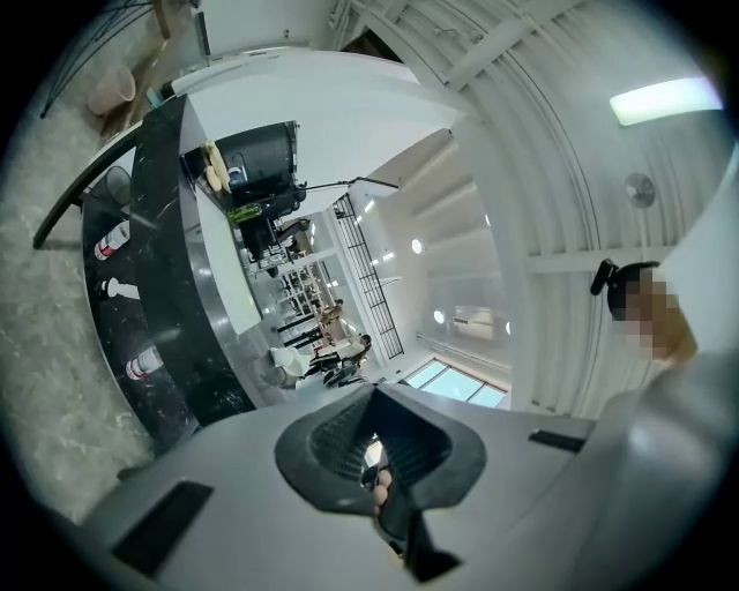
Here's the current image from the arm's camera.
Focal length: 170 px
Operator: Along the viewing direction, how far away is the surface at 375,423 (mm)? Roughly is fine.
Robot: approx. 94 mm
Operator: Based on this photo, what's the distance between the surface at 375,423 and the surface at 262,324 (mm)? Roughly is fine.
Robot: approx. 716 mm
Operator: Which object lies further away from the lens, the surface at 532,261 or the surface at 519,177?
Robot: the surface at 532,261
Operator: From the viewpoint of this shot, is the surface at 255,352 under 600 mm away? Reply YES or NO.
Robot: YES
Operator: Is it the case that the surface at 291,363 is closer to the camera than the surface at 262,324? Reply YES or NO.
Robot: YES
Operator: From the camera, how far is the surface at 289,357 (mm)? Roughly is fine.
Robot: approx. 552 mm
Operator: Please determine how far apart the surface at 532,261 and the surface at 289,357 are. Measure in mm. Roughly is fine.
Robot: approx. 2040 mm
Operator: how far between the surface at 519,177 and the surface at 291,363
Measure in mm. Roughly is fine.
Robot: approx. 2099 mm
